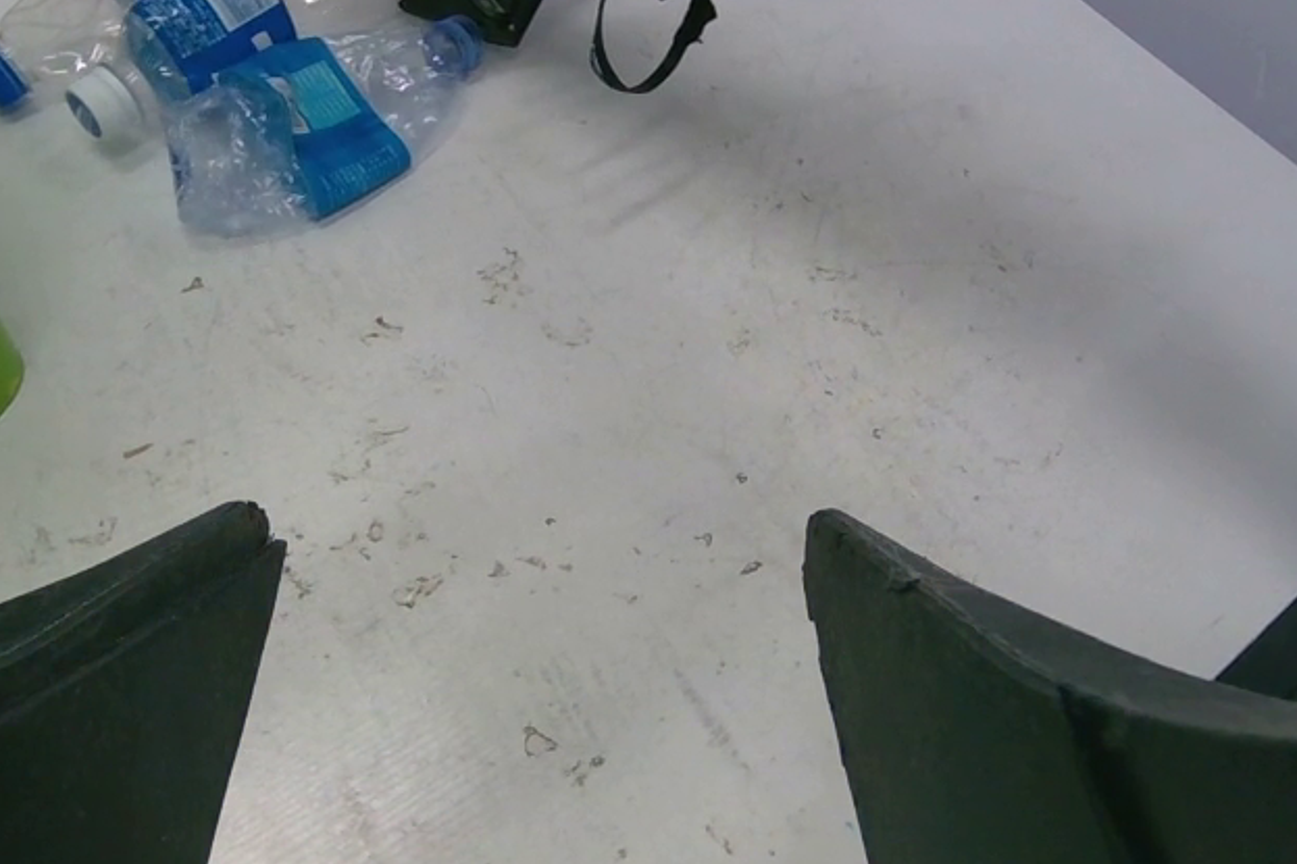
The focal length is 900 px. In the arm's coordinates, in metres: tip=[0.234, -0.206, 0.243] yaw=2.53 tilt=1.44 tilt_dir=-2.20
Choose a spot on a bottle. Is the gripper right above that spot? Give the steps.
Bottle: pixel (321, 117)
Going straight down, the gripper lands at: (472, 776)
Error right in the picture ≈ -0.102 m
Error up in the picture ≈ 0.317 m
Picture right, in the arm's axes = (cos(yaw), sin(yaw)) = (cos(2.53), sin(2.53)) = (-0.819, 0.574)
Picture up, in the arm's axes = (-sin(yaw), cos(yaw)) = (-0.574, -0.819)
Move = error right · picture right + error up · picture up = -0.102 · (-0.819, 0.574) + 0.317 · (-0.574, -0.819) = (-0.098, -0.318) m
Target = tip + move = (0.234, -0.206) + (-0.098, -0.318) = (0.136, -0.524) m
Length of the move = √((-0.098)² + (-0.318)²) = 0.333 m
Lined up (within 0.02 m)? 0.333 ≥ 0.02, so no
